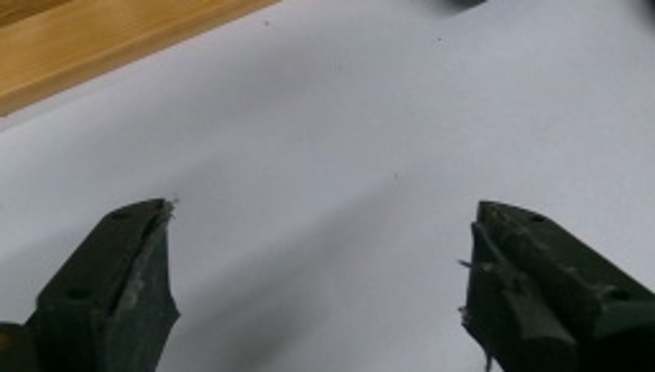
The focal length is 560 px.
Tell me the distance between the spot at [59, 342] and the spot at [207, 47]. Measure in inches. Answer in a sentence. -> A string stretched from the spot at [59, 342] to the spot at [207, 47] would measure 4.9 in.
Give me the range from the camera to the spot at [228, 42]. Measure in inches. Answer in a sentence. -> The spot at [228, 42] is at a depth of 6.9 in.
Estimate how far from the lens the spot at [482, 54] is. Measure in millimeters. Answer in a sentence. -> The spot at [482, 54] lies at roughly 196 mm from the camera.
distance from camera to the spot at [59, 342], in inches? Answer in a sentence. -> The spot at [59, 342] appears at a camera distance of 2.5 in.
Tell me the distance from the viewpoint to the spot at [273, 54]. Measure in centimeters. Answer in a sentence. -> Seen from the camera, the spot at [273, 54] lies at a depth of 17.7 cm.
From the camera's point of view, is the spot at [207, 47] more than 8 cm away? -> Yep.
